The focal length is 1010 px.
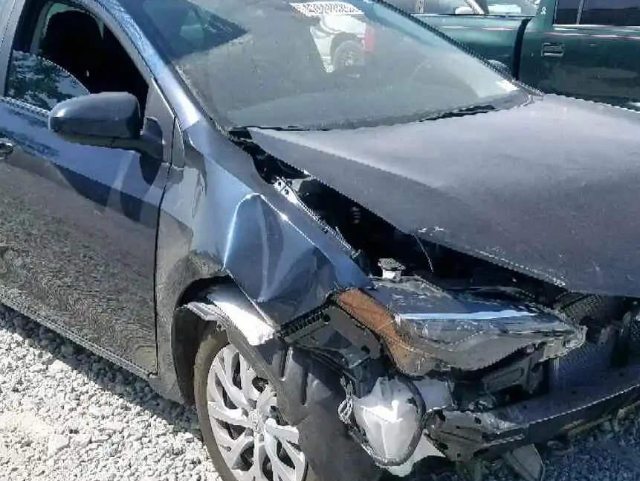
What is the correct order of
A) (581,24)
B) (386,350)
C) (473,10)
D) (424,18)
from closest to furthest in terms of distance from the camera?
(386,350)
(581,24)
(424,18)
(473,10)

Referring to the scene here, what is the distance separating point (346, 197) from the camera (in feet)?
9.80

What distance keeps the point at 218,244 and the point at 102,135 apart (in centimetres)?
58

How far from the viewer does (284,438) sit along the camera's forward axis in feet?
9.85

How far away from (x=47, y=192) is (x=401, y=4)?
31.2ft

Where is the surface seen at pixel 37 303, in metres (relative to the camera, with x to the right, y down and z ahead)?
(-1.17, 0.26, 4.16)

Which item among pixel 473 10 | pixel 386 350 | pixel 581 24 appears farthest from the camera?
pixel 473 10

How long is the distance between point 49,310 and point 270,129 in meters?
1.38

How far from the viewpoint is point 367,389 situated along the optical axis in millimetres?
2703

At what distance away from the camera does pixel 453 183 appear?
295cm

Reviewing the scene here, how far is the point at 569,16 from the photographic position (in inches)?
298

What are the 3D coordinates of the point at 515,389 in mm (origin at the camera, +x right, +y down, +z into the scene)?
(548, 416, 2814)

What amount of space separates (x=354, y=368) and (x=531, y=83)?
5429mm

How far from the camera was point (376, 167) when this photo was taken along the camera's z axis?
3.02 meters

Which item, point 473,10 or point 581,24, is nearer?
point 581,24

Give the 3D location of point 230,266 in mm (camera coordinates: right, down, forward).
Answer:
(-264, 79, 2973)

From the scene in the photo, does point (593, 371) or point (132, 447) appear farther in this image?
point (132, 447)

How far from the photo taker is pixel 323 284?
2.75 meters

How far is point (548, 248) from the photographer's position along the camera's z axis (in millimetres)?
2762

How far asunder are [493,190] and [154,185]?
1.14m

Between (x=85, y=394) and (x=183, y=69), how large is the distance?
1525mm

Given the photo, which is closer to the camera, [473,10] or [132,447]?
[132,447]

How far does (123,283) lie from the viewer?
3550mm
